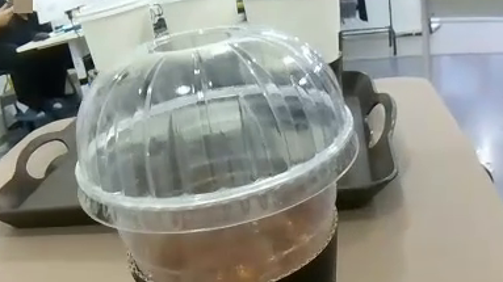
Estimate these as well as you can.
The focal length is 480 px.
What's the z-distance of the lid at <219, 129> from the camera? about 11.7 centimeters
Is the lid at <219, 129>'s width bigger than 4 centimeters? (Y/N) Y
